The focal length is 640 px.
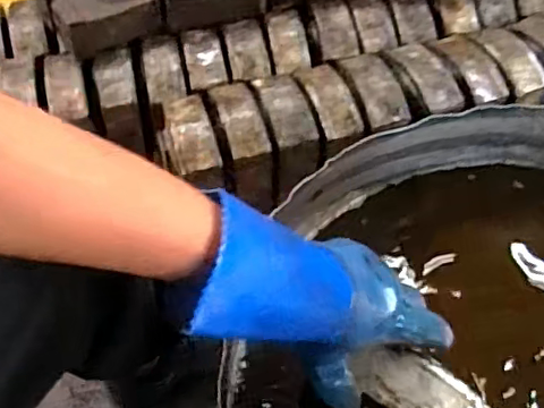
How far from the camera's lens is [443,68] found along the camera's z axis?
1.115m

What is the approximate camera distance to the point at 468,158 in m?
0.748

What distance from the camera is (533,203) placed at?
2.382 ft

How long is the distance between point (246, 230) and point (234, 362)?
0.244 meters

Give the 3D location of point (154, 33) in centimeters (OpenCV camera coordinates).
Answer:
(-20.8, -29.0, 115.8)

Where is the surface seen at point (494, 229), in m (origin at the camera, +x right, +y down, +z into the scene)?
(0.242, 0.031, 0.710)

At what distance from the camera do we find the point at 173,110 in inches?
41.68

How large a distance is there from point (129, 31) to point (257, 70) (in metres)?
0.232

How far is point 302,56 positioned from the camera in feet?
3.792

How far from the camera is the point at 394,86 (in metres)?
1.094

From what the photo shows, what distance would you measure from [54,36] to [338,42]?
1.637 ft

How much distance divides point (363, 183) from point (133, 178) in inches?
15.20

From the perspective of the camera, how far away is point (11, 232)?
366 millimetres

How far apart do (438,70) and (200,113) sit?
40.4 cm

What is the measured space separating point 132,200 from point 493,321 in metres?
0.422

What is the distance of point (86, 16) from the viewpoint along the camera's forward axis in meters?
1.094

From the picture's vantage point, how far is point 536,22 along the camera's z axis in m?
1.224

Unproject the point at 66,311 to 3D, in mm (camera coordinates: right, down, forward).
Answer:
(-163, 85, 486)
